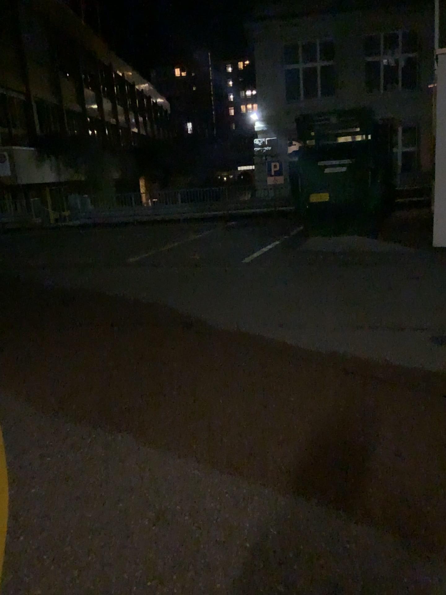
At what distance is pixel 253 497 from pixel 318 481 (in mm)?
341

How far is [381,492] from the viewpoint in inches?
92.2

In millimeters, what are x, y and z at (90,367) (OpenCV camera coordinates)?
(-1128, 654, 4254)

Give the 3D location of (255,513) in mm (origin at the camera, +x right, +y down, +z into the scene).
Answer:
(153, 1013, 2256)

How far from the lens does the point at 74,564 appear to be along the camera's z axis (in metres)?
2.00

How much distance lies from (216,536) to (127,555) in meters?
0.37

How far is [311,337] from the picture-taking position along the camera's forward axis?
4.77 m

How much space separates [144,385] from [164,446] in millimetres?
952

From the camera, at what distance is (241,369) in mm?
4035

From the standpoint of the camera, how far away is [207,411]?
3.31 m

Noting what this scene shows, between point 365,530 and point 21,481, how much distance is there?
1742 millimetres

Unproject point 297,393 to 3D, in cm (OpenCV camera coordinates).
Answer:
(54, 73, 355)

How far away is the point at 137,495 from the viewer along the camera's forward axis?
2447 mm

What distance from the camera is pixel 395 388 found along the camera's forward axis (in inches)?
139

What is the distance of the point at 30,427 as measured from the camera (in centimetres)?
321

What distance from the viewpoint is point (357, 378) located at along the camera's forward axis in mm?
3742

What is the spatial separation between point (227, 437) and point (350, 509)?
91cm
